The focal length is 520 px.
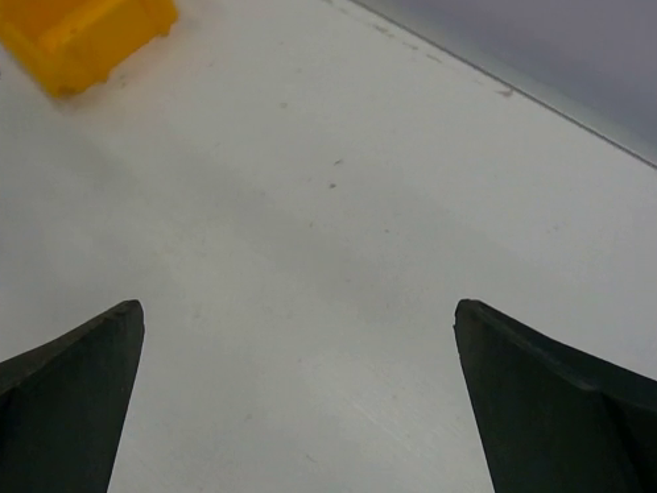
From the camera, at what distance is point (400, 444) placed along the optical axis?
44.3cm

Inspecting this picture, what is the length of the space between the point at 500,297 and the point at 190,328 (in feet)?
0.935

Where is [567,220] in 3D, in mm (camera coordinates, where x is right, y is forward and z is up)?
(230, 505, 25)

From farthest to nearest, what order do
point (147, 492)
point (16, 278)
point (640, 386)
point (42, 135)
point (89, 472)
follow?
point (42, 135) → point (16, 278) → point (147, 492) → point (89, 472) → point (640, 386)

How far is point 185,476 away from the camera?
1.413 feet

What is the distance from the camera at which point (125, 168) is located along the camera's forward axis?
0.514 metres

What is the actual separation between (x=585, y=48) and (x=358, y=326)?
0.356 meters

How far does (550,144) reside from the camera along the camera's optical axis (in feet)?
1.742

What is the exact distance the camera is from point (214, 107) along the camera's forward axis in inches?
21.22

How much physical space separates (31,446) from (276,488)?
0.382 m

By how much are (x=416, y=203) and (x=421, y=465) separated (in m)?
0.236

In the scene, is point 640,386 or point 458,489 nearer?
point 640,386

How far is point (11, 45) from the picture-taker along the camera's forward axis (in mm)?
514

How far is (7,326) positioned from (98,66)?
0.933ft

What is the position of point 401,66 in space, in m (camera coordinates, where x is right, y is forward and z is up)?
(0.079, 0.559, 0.194)

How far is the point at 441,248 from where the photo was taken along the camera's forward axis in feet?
1.626

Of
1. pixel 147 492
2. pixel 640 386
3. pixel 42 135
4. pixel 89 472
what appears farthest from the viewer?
pixel 42 135

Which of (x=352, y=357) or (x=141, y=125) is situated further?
(x=141, y=125)

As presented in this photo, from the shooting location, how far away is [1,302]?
18.46 inches

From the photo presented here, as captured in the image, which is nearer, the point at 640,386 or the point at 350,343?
the point at 640,386

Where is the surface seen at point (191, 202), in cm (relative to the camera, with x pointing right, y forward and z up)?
(-13.4, 50.4, 4.3)

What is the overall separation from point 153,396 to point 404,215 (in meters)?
0.283

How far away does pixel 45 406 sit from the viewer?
0.298ft
